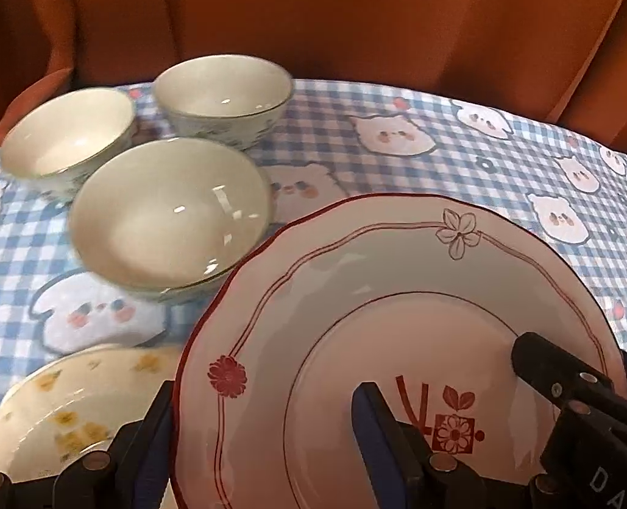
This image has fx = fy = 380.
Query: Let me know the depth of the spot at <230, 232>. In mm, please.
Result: 242mm
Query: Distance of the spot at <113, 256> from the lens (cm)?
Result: 21.8cm
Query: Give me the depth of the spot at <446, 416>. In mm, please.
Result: 122mm
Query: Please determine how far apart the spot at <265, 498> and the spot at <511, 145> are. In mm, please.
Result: 531mm
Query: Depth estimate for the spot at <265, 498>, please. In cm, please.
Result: 8.9cm
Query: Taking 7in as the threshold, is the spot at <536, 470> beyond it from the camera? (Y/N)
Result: N
